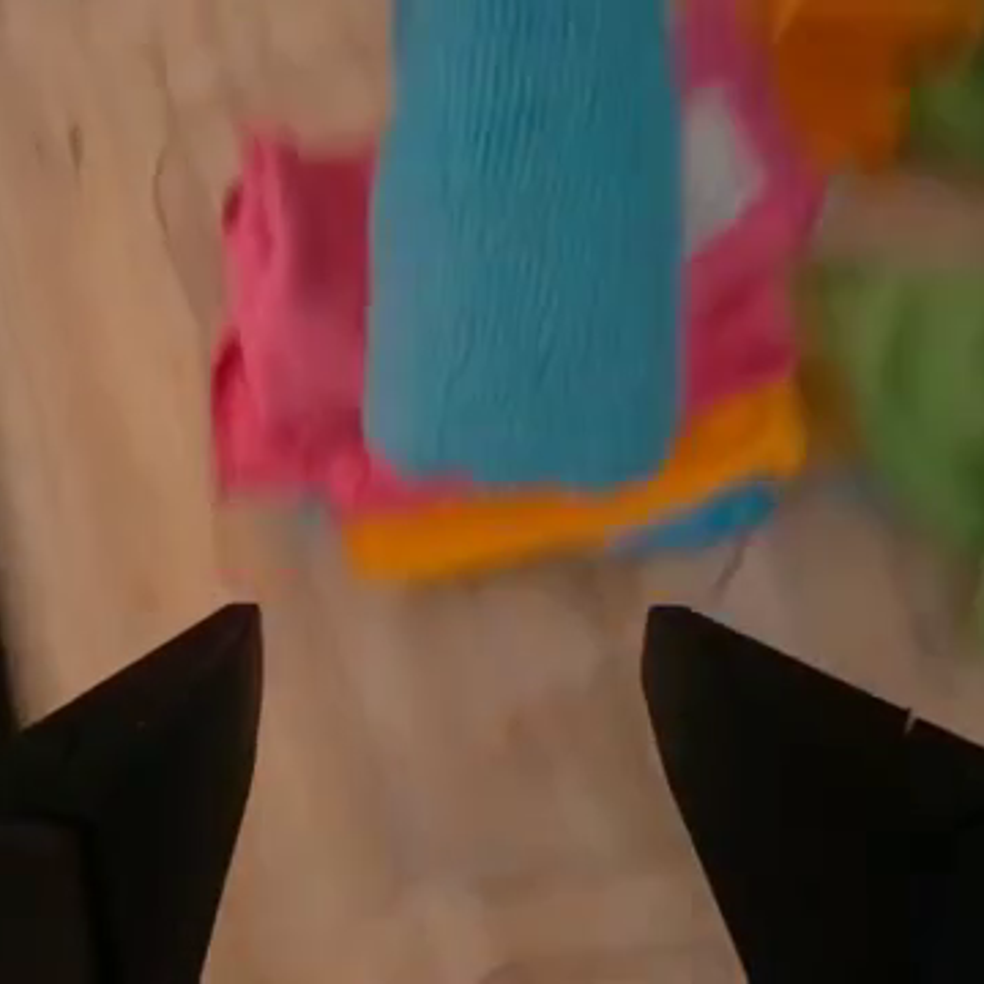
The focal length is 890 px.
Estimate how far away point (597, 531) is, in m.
0.27
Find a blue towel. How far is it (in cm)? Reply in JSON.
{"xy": [569, 113], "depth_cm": 14.6}
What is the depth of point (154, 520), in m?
0.35
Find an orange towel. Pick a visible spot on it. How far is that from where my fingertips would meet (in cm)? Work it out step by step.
Where the fingertips would meet: pixel (474, 654), depth ≈ 11.0 cm
Orange towel: pixel (455, 537), depth ≈ 26.8 cm
Forward = object depth − fingertip depth = 26.8 − 11.0 = 15.8 cm
Right of the fingertips ≈ 0.9 cm
Down from the fingertips ≈ -0.8 cm
Distance = √(forward² + right² + down²) = √(15.8² + 0.9² + (-0.8)²) = 15.8 cm
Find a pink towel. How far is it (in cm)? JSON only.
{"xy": [291, 449], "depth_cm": 24.7}
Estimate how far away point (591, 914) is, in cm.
27.5
